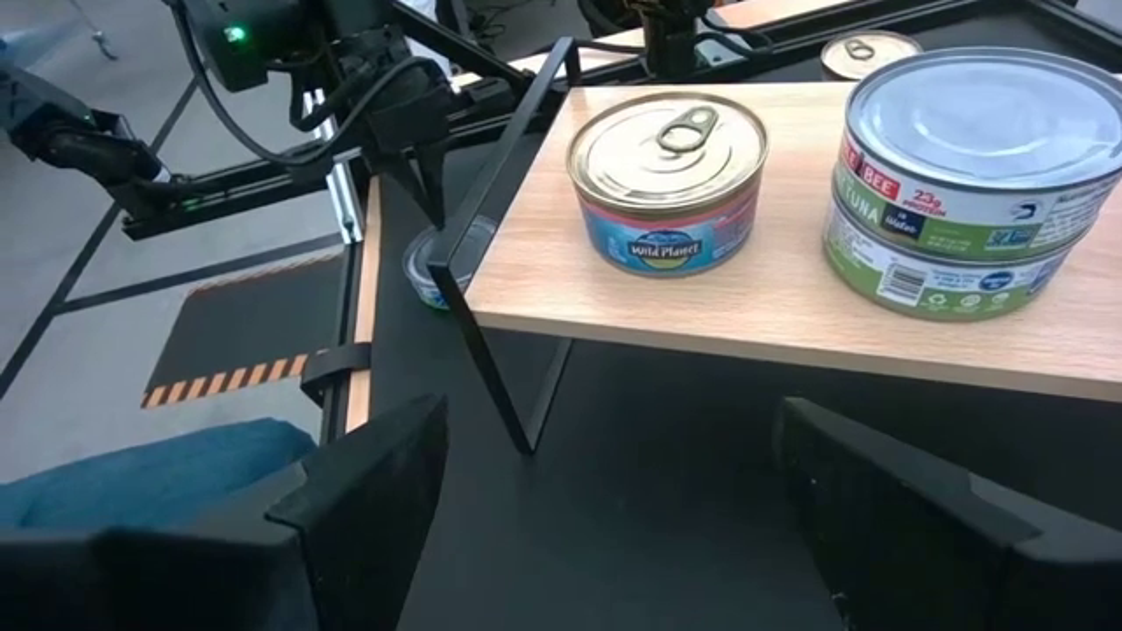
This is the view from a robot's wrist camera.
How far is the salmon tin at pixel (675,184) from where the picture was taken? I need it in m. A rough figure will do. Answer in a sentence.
The camera sees the salmon tin at pixel (675,184) at a depth of 0.23 m.
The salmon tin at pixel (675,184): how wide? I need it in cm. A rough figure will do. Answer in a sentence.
For the salmon tin at pixel (675,184), the width is 8 cm.
